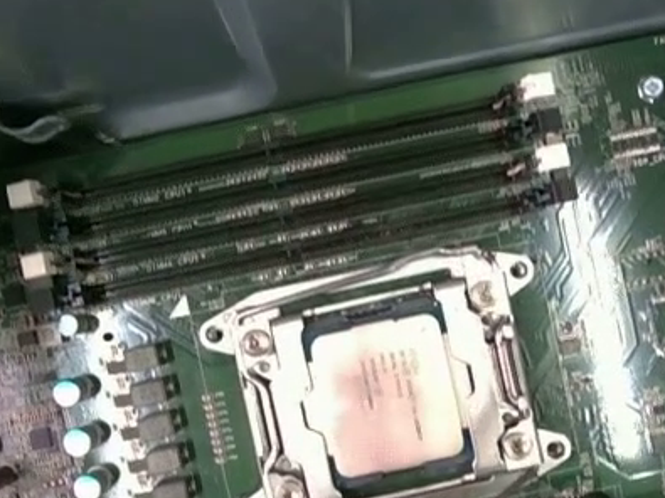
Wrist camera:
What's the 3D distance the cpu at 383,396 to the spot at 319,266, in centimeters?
~4.4cm
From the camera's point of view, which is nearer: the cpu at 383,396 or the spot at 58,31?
The spot at 58,31 is closer to the camera.
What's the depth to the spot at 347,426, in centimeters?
Its depth is about 19.5cm.
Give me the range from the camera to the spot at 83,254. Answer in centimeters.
Close to 20.3cm.
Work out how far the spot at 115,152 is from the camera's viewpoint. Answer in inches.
It's 8.4in away.
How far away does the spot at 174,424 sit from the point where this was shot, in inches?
Somewhere near 7.8in.
